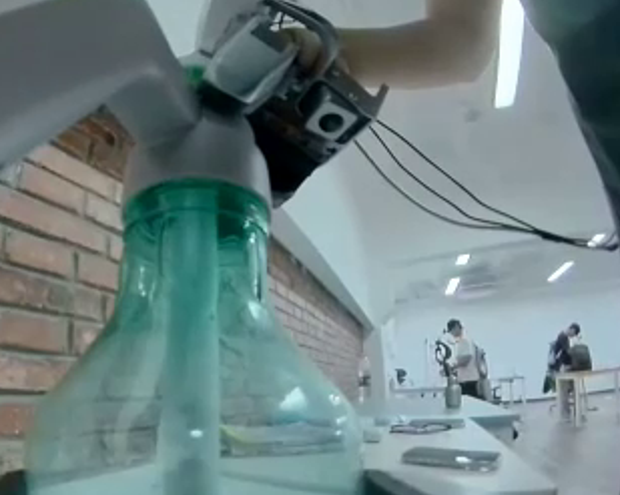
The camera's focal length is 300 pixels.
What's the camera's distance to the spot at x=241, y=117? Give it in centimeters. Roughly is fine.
14 cm
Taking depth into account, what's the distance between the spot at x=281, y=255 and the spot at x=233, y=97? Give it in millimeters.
1132 mm
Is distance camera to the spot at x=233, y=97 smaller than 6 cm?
no
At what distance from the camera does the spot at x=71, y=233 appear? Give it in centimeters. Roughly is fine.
38 cm
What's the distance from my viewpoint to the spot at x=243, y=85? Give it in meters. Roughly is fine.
0.13 m
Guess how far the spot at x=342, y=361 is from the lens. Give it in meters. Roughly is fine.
1.97 m
